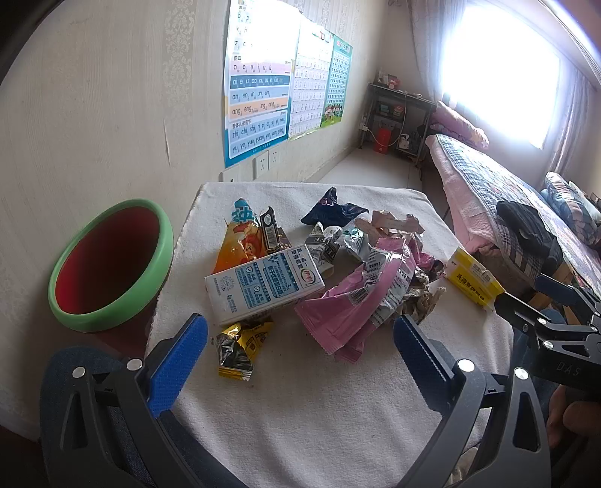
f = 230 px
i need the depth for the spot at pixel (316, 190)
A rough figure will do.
47 cm.
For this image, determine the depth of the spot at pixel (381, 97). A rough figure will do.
195 cm.
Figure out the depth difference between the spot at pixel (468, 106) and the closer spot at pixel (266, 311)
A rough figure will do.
137 cm.
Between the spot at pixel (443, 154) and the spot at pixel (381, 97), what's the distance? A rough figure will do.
136 cm.
